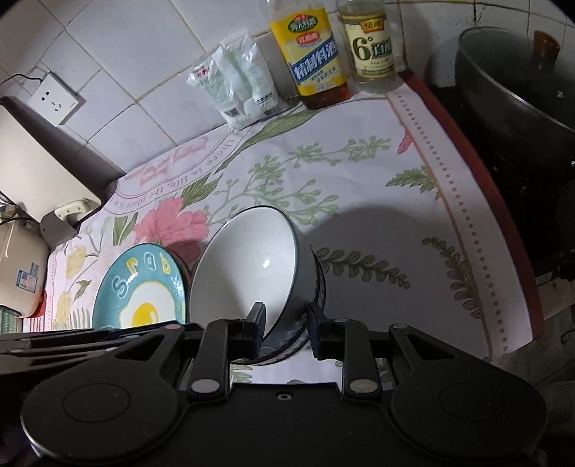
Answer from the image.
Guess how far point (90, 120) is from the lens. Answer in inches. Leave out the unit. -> 14.0
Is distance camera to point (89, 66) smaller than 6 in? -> no
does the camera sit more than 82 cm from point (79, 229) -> no
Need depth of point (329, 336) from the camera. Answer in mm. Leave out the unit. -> 100
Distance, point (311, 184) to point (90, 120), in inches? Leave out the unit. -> 16.7
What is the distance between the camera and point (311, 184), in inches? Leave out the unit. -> 12.7
